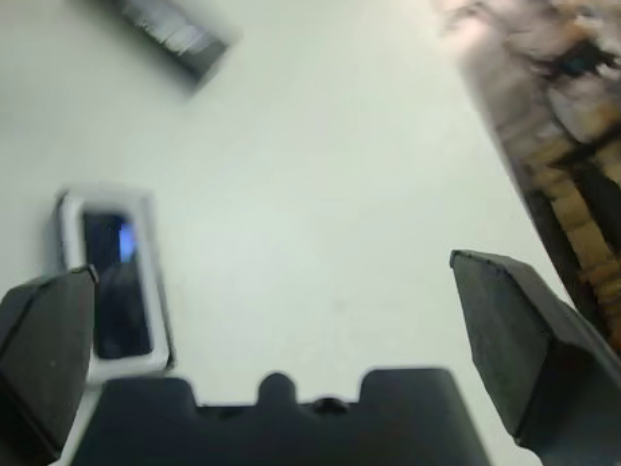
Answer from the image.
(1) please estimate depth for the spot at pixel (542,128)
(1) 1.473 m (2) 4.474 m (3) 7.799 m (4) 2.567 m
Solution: (4) 2.567 m
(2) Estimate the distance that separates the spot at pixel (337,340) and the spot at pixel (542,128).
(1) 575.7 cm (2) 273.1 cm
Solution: (2) 273.1 cm
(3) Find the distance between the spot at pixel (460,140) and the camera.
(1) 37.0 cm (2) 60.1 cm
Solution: (2) 60.1 cm
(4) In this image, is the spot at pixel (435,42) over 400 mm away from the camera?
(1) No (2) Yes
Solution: (2) Yes
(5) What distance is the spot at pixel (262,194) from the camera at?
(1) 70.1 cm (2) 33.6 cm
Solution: (2) 33.6 cm
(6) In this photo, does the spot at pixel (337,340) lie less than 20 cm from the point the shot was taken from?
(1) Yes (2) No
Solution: (2) No
